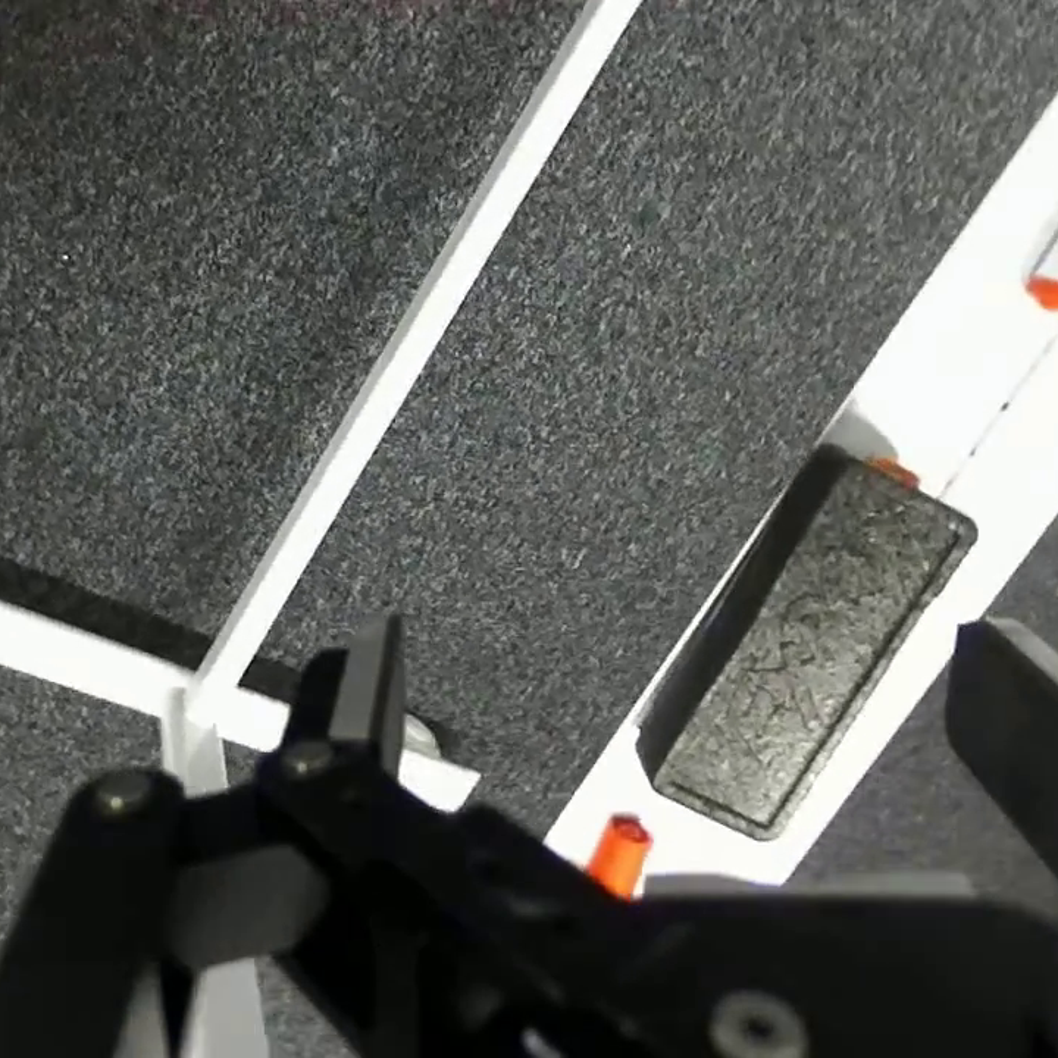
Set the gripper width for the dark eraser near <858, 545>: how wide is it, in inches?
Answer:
2.2 inches
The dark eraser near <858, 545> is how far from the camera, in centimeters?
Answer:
31.1 centimeters
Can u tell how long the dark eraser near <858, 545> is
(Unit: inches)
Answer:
4.9 inches
